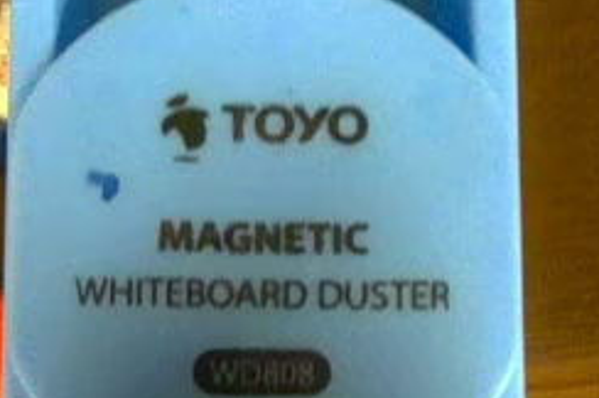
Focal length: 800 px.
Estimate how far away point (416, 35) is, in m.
0.077
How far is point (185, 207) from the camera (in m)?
0.076
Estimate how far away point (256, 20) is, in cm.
7.7
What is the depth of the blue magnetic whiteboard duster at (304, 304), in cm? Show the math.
True size ~ 4.9 cm
Opposite edges: (8, 304), (519, 304)
Size in pixels = 519 - 8 = 511 px
Depth = focal length * true size / size in pixels = 800 * 4.9 / 511 = 7.7 cm
